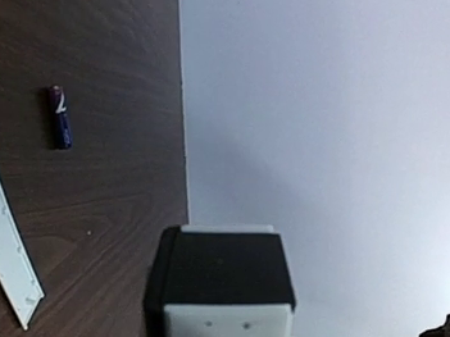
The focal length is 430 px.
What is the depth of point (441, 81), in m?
0.800
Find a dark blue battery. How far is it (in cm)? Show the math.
Pixel: (63, 135)
Edges: (55, 85), (65, 149)
Size in the image = √((65 − 55)² + (149 − 85)²) = 65 px
Physical size ≈ 4.3 cm
Depth = focal length × physical size ÷ size in the image = 430 × 4.3 ÷ 65 = 28.4 cm
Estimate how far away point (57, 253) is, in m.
0.267
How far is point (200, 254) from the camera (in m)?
0.071
